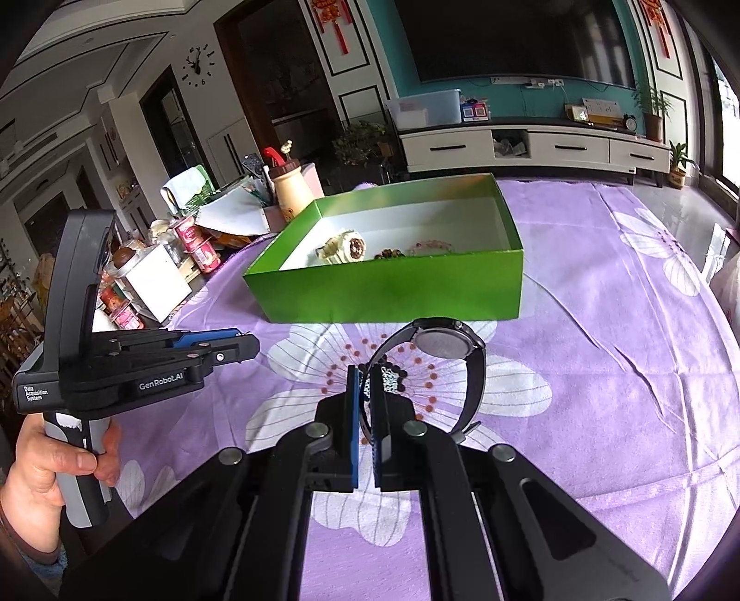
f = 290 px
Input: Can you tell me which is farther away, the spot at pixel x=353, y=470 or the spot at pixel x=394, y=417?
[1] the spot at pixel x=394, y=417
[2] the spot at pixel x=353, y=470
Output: [1] the spot at pixel x=394, y=417
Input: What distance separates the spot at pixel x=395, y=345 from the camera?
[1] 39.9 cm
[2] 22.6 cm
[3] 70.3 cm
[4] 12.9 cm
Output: [4] 12.9 cm
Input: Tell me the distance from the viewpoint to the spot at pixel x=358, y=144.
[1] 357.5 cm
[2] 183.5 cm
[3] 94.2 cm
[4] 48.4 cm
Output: [2] 183.5 cm
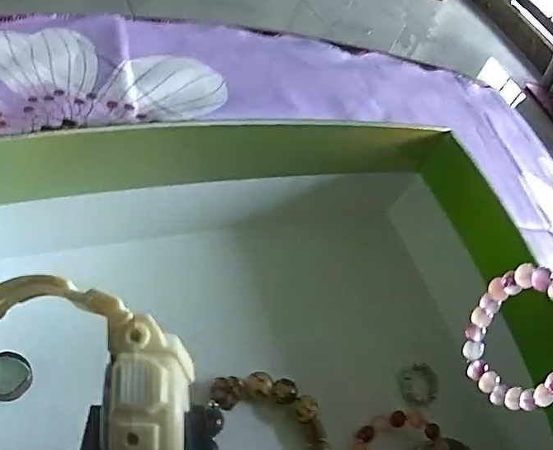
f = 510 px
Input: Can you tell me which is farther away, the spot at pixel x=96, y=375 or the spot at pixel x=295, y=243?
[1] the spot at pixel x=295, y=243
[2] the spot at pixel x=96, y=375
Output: [1] the spot at pixel x=295, y=243
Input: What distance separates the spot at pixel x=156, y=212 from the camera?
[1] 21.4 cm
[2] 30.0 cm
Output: [1] 21.4 cm
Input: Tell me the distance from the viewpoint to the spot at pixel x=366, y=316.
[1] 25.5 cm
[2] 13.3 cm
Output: [1] 25.5 cm
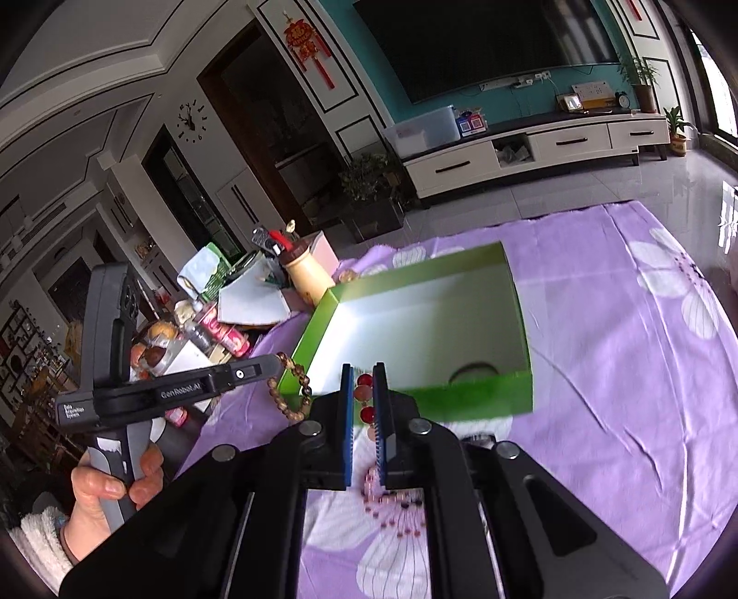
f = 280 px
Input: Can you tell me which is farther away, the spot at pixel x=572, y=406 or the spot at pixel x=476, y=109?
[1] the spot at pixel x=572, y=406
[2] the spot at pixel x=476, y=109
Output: [2] the spot at pixel x=476, y=109
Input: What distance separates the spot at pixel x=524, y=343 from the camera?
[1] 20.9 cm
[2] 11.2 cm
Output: [1] 20.9 cm
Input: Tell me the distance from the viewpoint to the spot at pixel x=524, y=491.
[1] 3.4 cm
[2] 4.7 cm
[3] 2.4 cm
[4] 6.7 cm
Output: [2] 4.7 cm
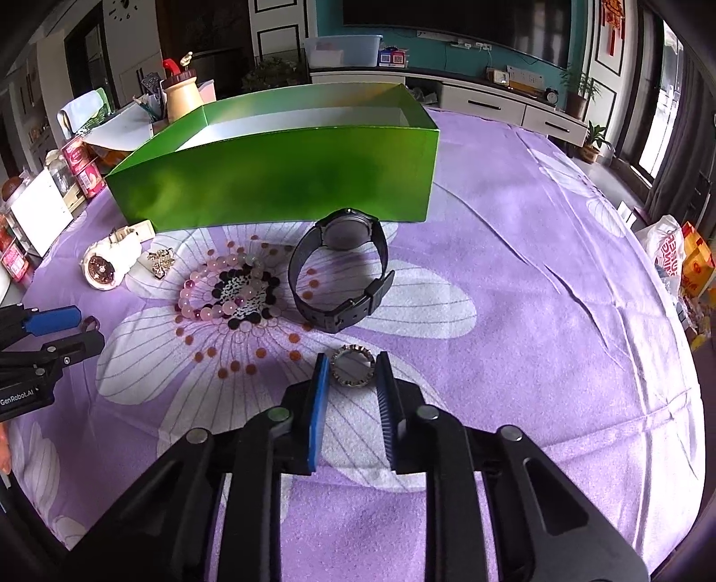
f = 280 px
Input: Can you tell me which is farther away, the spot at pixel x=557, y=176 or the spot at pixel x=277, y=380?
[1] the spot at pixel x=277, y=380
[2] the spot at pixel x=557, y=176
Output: [2] the spot at pixel x=557, y=176
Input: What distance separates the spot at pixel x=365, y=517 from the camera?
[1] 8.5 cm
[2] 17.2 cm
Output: [1] 8.5 cm
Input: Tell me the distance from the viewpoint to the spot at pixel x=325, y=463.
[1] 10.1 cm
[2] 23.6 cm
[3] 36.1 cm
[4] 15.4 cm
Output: [1] 10.1 cm
